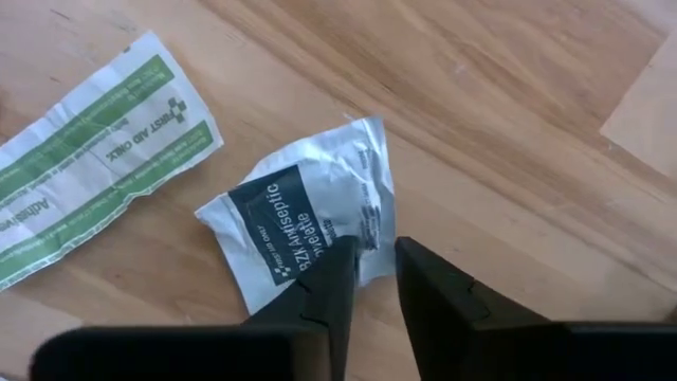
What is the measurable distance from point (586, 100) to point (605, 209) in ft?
0.110

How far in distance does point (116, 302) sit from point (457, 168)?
10.6 cm

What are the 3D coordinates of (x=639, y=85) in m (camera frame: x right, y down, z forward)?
(0.079, -0.029, 0.092)

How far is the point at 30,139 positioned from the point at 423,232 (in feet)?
0.352

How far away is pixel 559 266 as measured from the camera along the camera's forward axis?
0.105 m

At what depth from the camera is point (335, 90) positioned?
8.8 cm

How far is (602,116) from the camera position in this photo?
3.68 inches

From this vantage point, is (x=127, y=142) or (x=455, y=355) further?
(x=127, y=142)

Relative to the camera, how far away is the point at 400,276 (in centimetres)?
9.6

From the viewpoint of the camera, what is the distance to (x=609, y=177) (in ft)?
0.322

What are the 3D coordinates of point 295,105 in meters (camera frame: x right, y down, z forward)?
(-0.013, -0.022, 0.089)

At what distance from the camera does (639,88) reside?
0.302 feet

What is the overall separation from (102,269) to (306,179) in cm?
6.6

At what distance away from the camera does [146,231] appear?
0.095 meters

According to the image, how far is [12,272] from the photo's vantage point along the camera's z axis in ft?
0.310

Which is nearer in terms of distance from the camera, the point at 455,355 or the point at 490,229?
the point at 455,355

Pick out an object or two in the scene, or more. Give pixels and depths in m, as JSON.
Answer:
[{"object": "long green-and-white strip", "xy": [96, 149], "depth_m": 0.088}, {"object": "dark blue panel", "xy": [308, 227], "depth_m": 0.093}]

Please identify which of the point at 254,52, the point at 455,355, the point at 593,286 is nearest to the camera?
the point at 455,355
